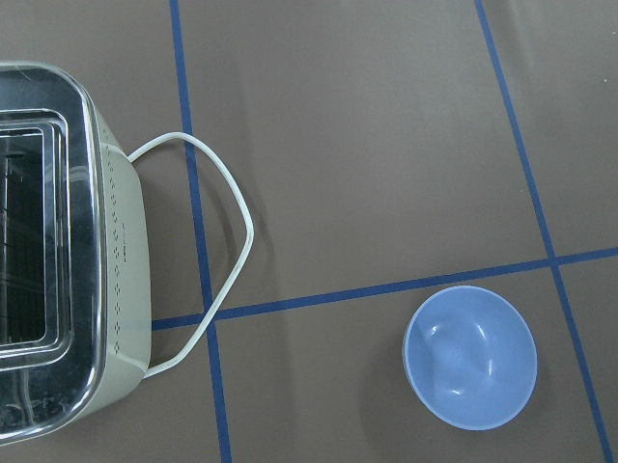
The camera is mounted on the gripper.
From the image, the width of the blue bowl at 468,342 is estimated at 14 cm.
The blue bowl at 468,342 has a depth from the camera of 49 cm.
